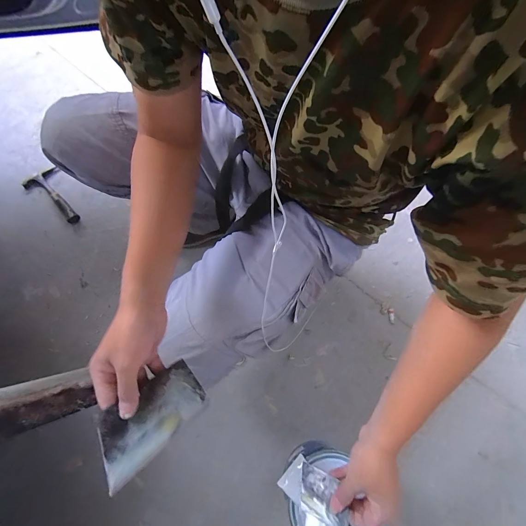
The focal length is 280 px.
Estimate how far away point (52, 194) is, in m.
0.897
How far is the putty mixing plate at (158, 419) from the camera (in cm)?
33.4
